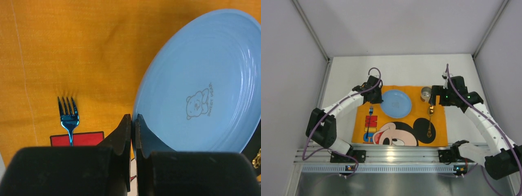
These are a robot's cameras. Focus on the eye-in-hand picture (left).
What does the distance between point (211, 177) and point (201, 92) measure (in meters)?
0.170

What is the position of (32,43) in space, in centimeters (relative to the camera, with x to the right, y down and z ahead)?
(-11.2, -6.1, 17.7)

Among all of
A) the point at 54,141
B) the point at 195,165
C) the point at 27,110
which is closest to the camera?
the point at 195,165

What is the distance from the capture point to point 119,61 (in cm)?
20.3

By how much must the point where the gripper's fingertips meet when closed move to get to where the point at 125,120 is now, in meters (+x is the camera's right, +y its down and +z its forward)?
(-0.006, -0.002, -0.025)

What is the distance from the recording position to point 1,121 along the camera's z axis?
0.652 feet

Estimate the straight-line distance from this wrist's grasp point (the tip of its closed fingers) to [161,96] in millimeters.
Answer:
36

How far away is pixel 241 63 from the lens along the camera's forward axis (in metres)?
0.195

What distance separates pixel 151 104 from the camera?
156 millimetres

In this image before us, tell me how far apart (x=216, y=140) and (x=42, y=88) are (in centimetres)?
24.4

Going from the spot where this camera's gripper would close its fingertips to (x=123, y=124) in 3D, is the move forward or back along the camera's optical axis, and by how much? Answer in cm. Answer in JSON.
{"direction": "back", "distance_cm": 3.6}

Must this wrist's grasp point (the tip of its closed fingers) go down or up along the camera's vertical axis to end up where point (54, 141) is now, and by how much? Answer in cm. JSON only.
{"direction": "down", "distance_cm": 4.2}

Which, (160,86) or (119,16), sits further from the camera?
(119,16)

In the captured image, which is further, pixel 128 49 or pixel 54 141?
pixel 54 141

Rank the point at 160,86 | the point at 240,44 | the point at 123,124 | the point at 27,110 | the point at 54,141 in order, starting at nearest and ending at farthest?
the point at 123,124 < the point at 160,86 < the point at 240,44 < the point at 27,110 < the point at 54,141

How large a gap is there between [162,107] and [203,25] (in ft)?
0.285

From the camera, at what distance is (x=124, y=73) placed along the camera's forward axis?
21.0cm

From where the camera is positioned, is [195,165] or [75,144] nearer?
[195,165]

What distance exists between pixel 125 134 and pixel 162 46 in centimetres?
15.0

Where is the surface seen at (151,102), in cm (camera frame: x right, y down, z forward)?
(1.8, 0.4, 15.5)

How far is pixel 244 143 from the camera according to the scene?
0.223 meters

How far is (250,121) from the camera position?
222mm

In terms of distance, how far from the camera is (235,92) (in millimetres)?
210

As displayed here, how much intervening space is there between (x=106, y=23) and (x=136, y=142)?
0.153m

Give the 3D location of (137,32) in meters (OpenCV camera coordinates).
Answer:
(0.006, -0.080, 0.195)

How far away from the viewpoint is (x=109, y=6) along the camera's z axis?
0.589 feet

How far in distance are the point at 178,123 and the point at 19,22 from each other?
20.5 cm
